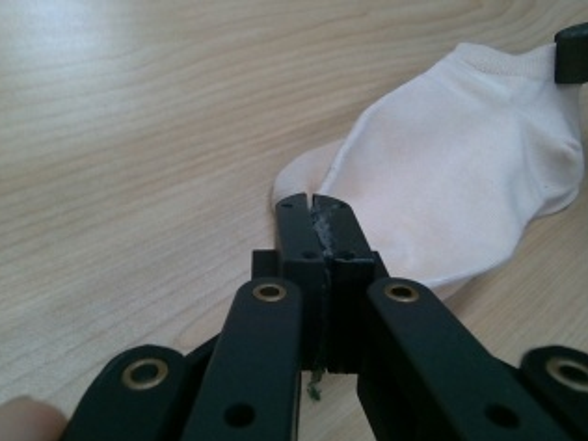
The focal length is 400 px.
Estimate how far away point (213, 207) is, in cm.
15.0
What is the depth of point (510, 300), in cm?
16.8
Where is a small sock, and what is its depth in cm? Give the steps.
Position in the image: (454, 164)
Edge pixels: (391, 91), (508, 257)
Apparent size = sqrt((508 - 391)^2 + (257 - 91)^2) = 203 px
True size: about 7.9 cm
Distance = focal length * true size / apparent size = 400 * 7.9 / 203 = 15.6 cm
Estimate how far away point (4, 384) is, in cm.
10.4
